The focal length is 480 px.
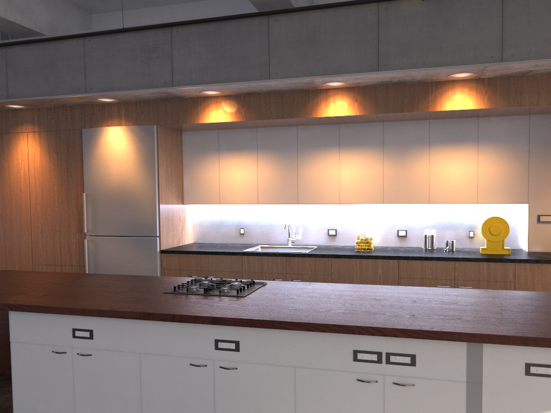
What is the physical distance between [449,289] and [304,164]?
2492 millimetres

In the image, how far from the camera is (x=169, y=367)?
9.90 ft

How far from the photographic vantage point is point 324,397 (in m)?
2.76

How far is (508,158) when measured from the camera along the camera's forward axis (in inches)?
192

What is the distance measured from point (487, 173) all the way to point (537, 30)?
1535mm

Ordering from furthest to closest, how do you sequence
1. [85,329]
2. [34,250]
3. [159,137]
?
[34,250] > [159,137] > [85,329]

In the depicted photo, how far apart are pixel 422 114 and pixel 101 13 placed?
13.9ft

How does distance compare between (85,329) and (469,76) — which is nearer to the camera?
(85,329)

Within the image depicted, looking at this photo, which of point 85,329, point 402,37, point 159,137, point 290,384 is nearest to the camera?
point 290,384

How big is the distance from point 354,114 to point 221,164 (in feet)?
5.93

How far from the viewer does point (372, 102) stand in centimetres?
468

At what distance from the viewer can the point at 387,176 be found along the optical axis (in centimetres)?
521

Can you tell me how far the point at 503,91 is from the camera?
14.3 feet

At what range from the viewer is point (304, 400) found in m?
2.79

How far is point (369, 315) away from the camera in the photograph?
9.11 ft

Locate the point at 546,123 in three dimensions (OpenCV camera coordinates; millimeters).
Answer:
(2516, -937, 4774)

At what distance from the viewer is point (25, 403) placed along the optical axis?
3332 millimetres

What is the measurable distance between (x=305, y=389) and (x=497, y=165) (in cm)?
332

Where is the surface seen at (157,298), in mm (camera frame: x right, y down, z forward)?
(-952, 562, 3290)

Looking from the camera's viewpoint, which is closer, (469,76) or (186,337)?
(186,337)

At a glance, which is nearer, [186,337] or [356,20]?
[186,337]

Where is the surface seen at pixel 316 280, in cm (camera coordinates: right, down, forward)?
(21, 66, 492)

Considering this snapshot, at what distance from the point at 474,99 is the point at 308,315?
9.28 feet
